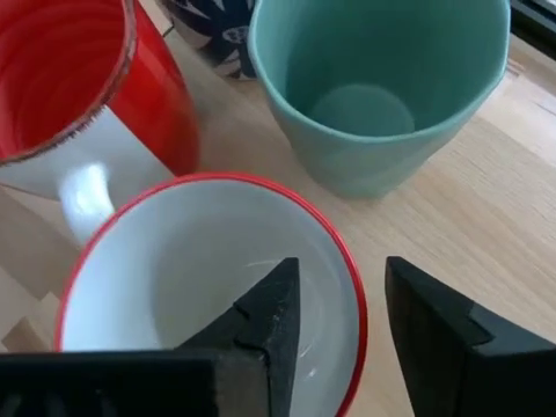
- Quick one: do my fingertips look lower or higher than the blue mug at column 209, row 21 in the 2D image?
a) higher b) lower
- b
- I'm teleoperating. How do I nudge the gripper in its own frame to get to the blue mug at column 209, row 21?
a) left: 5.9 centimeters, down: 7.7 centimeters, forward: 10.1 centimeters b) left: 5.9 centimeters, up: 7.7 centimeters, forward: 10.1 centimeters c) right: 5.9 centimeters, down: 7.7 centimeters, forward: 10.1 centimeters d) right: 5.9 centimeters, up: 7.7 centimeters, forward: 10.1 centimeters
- b
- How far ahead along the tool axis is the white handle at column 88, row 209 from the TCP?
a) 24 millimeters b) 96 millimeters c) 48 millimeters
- a
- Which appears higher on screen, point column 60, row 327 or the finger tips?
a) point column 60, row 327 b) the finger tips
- b
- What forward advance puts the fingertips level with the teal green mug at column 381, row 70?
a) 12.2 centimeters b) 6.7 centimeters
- a
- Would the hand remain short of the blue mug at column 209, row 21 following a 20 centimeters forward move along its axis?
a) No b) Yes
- a
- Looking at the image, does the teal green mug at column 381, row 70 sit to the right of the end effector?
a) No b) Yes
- b
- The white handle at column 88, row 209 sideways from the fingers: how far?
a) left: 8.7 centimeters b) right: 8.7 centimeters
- a
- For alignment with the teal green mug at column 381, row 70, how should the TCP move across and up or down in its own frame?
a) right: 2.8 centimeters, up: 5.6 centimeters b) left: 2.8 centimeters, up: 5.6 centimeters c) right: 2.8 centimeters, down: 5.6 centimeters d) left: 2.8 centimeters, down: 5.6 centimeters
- a
